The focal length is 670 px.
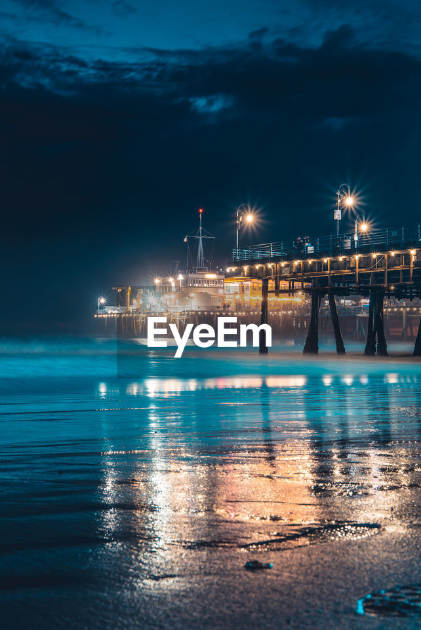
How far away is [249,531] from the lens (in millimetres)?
6333

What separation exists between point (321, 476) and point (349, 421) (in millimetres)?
6673

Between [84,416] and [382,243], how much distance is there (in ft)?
124

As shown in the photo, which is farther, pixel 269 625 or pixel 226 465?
pixel 226 465

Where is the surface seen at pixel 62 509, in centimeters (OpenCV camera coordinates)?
(-161, 212, 718)

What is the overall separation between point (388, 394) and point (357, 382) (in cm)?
557

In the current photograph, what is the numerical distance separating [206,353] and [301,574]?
5779 centimetres

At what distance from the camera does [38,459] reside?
1023 centimetres

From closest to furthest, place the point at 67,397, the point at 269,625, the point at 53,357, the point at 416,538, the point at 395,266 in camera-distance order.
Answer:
the point at 269,625
the point at 416,538
the point at 67,397
the point at 395,266
the point at 53,357

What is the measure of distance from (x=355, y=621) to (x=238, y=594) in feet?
2.76

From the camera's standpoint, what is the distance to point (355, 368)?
128 ft

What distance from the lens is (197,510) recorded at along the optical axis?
7141mm

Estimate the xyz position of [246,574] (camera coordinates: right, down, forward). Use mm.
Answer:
(281, 2006, 5091)

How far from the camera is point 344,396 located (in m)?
22.0

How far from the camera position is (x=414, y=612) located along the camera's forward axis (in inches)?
173

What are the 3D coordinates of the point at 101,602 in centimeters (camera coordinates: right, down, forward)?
(-74, 197, 449)

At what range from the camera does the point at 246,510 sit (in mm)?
7161

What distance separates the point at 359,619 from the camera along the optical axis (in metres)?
4.27

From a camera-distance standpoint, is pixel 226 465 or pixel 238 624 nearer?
pixel 238 624

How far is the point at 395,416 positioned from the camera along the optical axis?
649 inches

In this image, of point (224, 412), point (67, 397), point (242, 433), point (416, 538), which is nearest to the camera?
point (416, 538)

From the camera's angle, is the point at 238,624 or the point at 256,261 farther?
the point at 256,261

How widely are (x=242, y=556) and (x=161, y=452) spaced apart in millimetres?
5732
